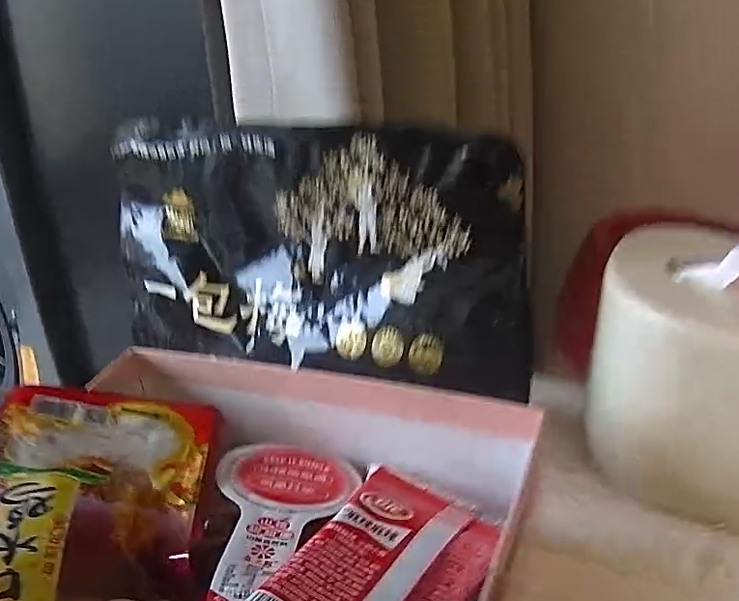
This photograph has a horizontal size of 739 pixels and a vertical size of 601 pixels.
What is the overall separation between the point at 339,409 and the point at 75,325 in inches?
23.72

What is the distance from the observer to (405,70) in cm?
47.7

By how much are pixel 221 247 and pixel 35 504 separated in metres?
0.184

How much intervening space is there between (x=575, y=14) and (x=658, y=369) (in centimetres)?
47.8

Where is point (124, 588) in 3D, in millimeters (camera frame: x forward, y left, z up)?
(221, 83, -96)

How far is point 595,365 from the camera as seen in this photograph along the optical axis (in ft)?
1.062

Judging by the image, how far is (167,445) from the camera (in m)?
0.277

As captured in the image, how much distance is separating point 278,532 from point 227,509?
0.030m

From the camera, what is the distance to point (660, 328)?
0.276 metres

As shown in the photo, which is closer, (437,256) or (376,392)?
(376,392)

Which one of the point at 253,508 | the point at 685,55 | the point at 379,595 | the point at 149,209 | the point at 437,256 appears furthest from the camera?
the point at 685,55

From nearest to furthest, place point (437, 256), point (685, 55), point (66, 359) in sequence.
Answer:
point (437, 256)
point (685, 55)
point (66, 359)

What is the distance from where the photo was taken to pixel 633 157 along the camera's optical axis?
0.672 metres

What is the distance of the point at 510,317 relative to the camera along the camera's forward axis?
0.326 metres

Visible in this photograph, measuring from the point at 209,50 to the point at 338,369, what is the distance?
24.8cm

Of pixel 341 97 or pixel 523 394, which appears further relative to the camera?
pixel 341 97

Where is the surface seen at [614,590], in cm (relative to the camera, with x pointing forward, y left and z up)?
(26.7, -10.4, -11.4)

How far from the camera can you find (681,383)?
27.6cm

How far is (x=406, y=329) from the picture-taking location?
0.339m

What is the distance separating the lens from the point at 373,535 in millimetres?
240

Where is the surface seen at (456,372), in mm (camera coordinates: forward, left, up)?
(328, -40, -32)

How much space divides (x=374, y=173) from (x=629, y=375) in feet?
0.473

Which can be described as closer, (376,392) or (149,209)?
(376,392)
